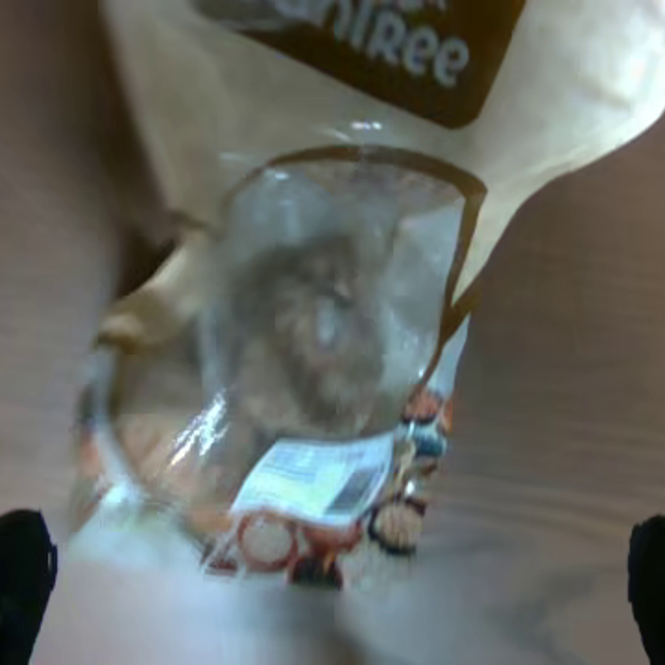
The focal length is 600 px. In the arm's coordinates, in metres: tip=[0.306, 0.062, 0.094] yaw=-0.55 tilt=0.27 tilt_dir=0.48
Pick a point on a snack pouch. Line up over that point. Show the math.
Snack pouch: at (331, 333)
Spot straight below the gripper: (298, 399)
Error right in the image ~ 0.010 m
Error up in the image ~ 0.016 m
Image right, in the arm's axes = (cos(yaw), sin(yaw)) = (cos(-0.55), sin(-0.55)) = (0.853, -0.523)
Image up, in the arm's axes = (-sin(yaw), cos(yaw)) = (0.523, 0.853)
Move = error right * image right + error up * image up = 0.010 * (0.853, -0.523) + 0.016 * (0.523, 0.853) = (0.017, 0.008) m
New position = tip + move = (0.306, 0.062) + (0.017, 0.008) = (0.323, 0.070) m
Length of the move = sqrt(0.017**2 + 0.008**2) = 0.019 m
Lined up before moving (within 0.02 m)? 0.019 < 0.02, so yes
